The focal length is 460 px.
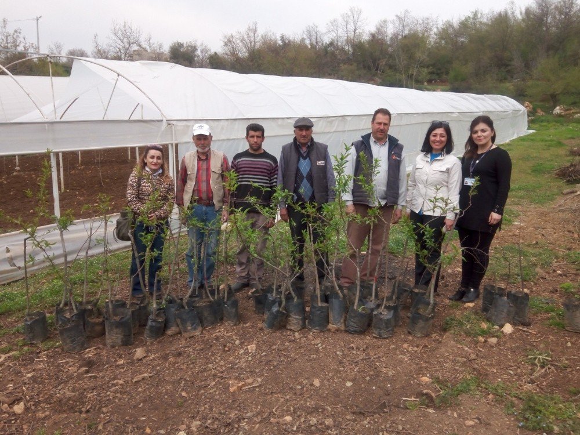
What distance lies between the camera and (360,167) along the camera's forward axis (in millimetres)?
4129

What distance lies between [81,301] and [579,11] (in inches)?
1778

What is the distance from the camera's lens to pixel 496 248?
5.50m

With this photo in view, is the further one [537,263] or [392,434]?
[537,263]

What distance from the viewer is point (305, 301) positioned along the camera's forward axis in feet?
14.6

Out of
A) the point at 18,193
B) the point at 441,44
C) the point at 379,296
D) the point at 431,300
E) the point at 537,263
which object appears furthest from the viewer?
the point at 441,44

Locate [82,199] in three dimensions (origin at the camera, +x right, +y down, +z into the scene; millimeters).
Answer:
(-4103, -349, 9156)

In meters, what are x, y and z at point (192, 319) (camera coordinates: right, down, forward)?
(-0.80, 0.83, 3.78)

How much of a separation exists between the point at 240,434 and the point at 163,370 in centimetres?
95

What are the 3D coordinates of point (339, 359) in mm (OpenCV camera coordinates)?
(350, 1016, 3312)

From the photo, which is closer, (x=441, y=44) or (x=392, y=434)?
(x=392, y=434)

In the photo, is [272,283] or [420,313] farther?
[272,283]

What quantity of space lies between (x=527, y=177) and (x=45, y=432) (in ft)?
39.3

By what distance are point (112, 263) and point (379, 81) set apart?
3517 cm

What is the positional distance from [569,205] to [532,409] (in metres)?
6.95

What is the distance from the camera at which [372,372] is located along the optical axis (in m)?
3.18

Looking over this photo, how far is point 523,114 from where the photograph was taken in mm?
23891

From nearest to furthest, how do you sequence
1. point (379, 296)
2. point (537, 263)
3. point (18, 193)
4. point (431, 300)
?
point (431, 300) < point (379, 296) < point (537, 263) < point (18, 193)

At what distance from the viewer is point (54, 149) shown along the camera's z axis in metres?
5.75

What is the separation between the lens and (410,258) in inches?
211

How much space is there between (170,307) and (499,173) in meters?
2.95

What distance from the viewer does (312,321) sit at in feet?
12.1

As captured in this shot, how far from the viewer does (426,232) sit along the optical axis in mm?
3641
